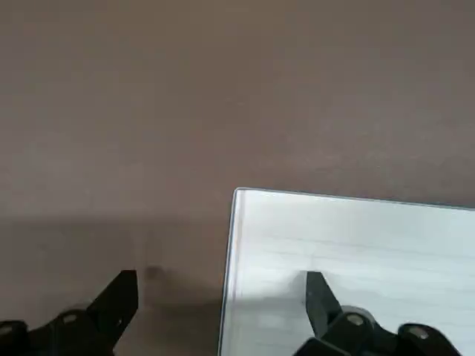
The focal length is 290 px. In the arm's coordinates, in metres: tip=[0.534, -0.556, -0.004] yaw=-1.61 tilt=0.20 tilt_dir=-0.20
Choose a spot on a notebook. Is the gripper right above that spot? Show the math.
Notebook: pixel (356, 253)
Spot straight below the gripper: (223, 275)
Offset right in the picture ~ 0.069 m
Offset up in the picture ~ 0.014 m
Picture right, in the arm's axes = (cos(yaw), sin(yaw)) = (cos(-1.61), sin(-1.61)) = (-0.039, -0.999)
Picture up, in the arm's axes = (-sin(yaw), cos(yaw)) = (0.999, -0.039)
Move = offset right * picture right + offset up * picture up = 0.069 * (-0.039, -0.999) + 0.014 * (0.999, -0.039) = (0.011, -0.069) m
Goal = tip + move = (0.534, -0.556) + (0.011, -0.069) = (0.545, -0.625) m
Distance to move = sqrt(0.011**2 + (-0.069)**2) = 0.070 m
Lined up (within 0.02 m)? 0.070 >= 0.02, so no
